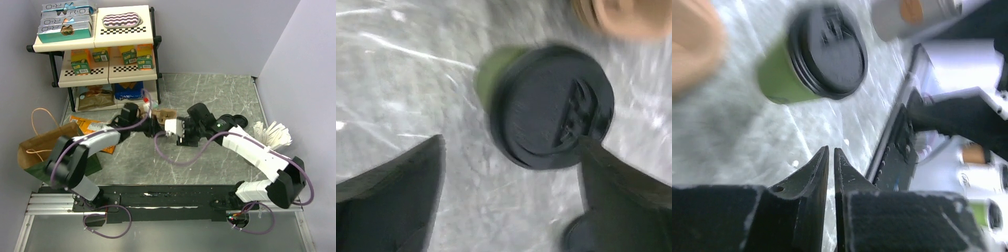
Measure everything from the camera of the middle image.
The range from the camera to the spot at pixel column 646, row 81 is three hundred sixty-six millimetres.
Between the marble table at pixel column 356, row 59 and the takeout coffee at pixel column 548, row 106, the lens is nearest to the takeout coffee.
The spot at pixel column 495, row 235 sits three hundred seventy-two millimetres from the camera.
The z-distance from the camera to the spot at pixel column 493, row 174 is three hundred forty-two millimetres.
